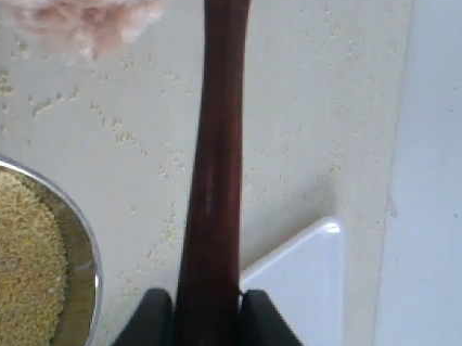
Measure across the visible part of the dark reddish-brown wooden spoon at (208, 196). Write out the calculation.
Real size ≈ 1.1 cm
Edge pixels: (189, 195), (240, 199)
Size in the image = sqrt((240 - 189)^2 + (199 - 195)^2) = 51 px
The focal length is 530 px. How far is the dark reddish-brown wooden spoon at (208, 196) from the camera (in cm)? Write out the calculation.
Depth = focal length * real size / size in the image = 530 * 1.1 / 51 = 11.4 cm
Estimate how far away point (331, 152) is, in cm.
44.2
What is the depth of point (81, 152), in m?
0.274
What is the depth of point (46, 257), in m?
0.224
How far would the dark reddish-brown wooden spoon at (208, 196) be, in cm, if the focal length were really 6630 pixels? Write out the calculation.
Depth = focal length * real size / size in the image = 6630 * 1.1 / 51 = 143.0 cm
